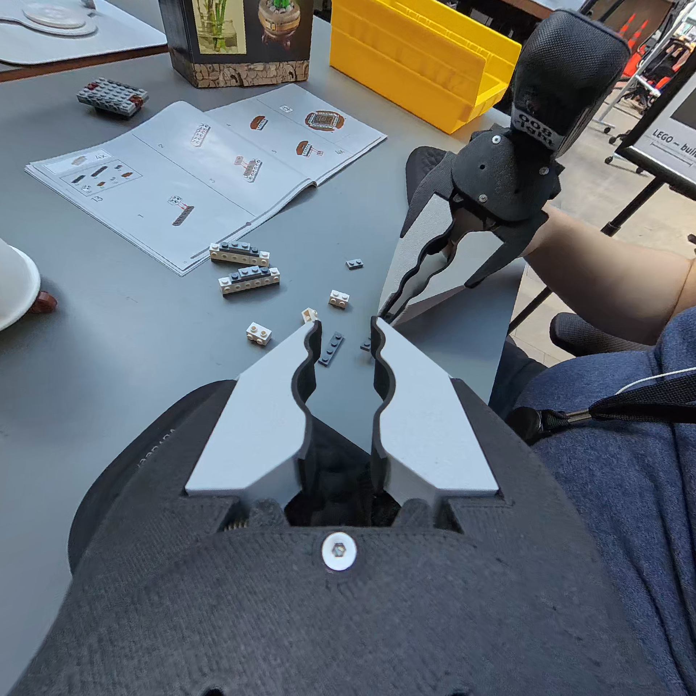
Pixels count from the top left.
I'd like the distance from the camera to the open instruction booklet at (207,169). The depth is 30.5cm.
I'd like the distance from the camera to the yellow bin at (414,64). The depth is 46.4cm.
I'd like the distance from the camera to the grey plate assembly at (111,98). The depth is 30.6cm.
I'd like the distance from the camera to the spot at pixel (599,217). The depth is 222.5cm.
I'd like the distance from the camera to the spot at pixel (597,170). The depth is 275.7cm.
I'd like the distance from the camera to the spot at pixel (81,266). The depth is 22.0cm.
